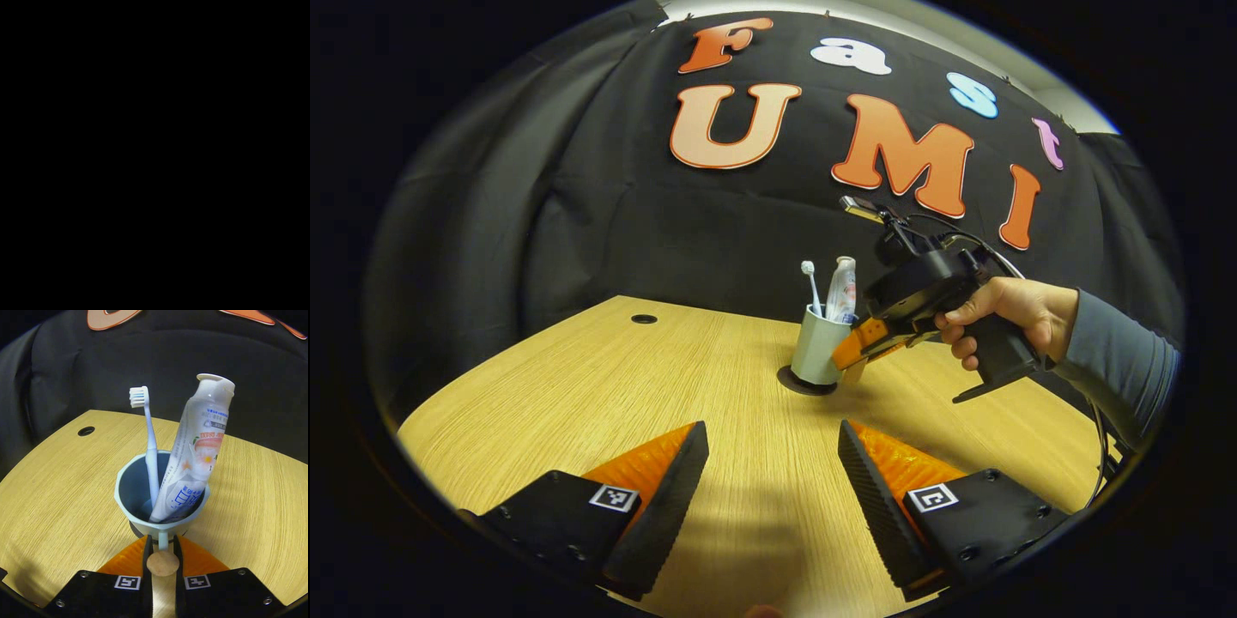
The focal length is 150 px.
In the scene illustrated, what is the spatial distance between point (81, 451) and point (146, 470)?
0.260 m

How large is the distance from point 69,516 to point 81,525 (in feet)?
0.110

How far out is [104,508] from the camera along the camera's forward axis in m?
0.228

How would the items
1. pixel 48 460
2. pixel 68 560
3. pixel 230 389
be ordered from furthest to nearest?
1. pixel 48 460
2. pixel 68 560
3. pixel 230 389

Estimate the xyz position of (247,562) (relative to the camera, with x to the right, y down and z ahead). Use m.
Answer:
(0.137, 0.161, 0.138)

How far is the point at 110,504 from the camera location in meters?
0.235

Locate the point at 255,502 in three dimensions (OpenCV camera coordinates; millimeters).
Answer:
(179, 76, 212)

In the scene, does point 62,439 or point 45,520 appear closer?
point 45,520

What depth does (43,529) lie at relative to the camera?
0.194 meters

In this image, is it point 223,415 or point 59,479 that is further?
point 59,479

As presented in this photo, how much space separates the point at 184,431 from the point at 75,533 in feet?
0.767

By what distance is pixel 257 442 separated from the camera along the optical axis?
12.53 inches

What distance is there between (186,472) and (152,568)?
0.274ft

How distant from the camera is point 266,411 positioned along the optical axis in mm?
239

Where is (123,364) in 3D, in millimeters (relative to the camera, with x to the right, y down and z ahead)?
(-82, -292, 295)

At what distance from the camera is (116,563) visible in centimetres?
8.2

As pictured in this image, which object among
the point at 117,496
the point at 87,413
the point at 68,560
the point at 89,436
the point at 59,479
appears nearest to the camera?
the point at 117,496

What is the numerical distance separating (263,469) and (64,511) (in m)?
0.419

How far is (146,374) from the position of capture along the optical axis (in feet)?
1.015

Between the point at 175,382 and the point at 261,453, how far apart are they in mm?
287

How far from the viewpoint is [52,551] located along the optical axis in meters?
0.165

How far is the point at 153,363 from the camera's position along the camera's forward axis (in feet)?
0.900
